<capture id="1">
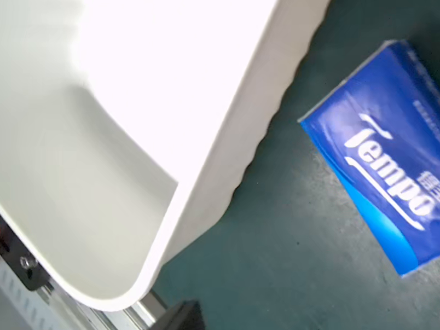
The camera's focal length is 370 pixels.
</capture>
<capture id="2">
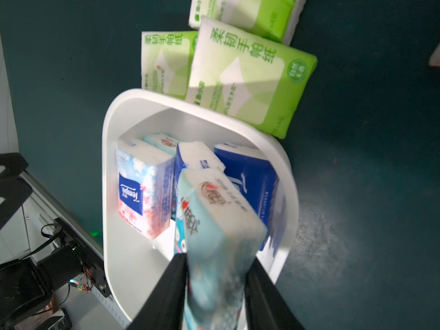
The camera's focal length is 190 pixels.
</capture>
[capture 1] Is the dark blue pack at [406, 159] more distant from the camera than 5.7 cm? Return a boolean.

True

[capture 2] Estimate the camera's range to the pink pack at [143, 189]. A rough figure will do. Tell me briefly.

Roughly 15 cm.

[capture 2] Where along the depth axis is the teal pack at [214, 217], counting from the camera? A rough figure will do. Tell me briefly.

Roughly 8 cm.

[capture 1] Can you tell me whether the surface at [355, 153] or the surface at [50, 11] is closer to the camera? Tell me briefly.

Should be the surface at [355, 153].

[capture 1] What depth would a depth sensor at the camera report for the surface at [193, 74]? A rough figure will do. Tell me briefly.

22 cm from the camera.

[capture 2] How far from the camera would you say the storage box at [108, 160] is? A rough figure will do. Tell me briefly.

The storage box at [108, 160] sits about 16 cm away.

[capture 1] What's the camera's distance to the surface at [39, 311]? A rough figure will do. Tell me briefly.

41 cm or so.

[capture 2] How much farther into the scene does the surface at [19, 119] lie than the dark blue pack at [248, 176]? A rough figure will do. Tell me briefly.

25 cm farther.

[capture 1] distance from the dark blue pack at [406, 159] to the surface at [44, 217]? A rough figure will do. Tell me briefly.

About 20 cm, straight-line.

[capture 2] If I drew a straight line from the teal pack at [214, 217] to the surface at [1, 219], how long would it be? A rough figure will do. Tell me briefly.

roughly 17 cm

